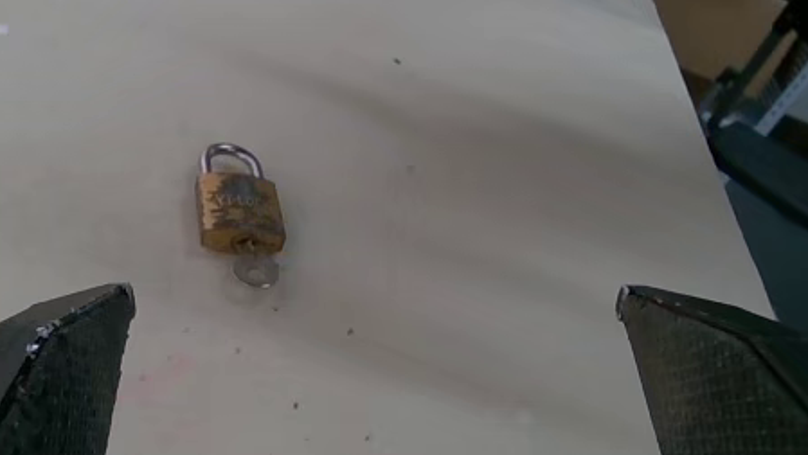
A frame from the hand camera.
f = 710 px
**Check whether the padlock at (x=242, y=216) measures more than 1.1 cm from side to side. Answer in JSON.**
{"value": true}

**So how far away from us is the padlock at (x=242, y=216) in this picture in centimetres? Answer in JSON.**
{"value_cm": 19.2}

